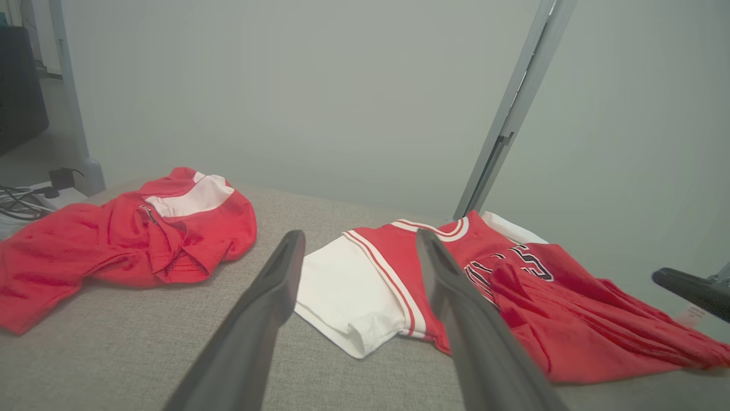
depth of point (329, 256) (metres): 0.298
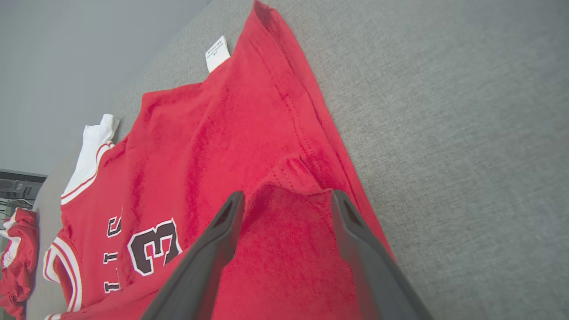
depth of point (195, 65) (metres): 0.228
